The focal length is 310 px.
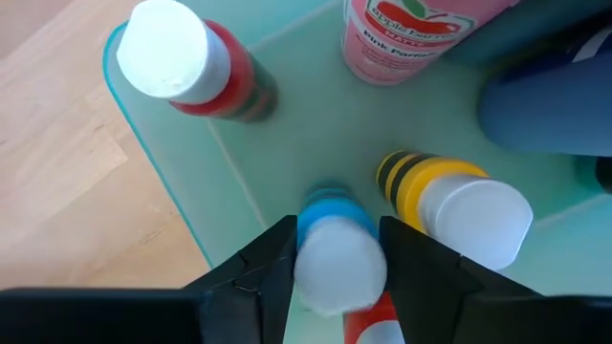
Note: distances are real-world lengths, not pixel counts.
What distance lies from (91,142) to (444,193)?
208 mm

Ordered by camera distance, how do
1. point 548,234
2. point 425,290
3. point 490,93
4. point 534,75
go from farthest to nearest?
1. point 548,234
2. point 490,93
3. point 534,75
4. point 425,290

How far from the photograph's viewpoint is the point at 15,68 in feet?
0.629

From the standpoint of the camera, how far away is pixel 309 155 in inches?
7.40

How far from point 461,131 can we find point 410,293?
0.132 m

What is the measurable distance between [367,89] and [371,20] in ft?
0.292

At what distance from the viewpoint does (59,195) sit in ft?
0.658

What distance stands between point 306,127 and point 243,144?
1.57 inches

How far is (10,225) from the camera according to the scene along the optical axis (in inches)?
8.09

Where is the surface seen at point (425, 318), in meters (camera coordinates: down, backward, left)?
(0.034, -0.072, -0.027)

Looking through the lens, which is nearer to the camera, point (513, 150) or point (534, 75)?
point (534, 75)

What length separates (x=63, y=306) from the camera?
1.37 inches

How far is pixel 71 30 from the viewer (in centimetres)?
18.7

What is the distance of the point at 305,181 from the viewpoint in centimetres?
19.0

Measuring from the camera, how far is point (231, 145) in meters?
0.190

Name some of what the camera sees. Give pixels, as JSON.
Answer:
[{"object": "blue bottle", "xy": [329, 210]}]

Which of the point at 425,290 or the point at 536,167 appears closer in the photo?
the point at 425,290

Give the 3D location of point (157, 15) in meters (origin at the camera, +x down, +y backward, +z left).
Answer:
(-0.043, -0.083, 0.041)
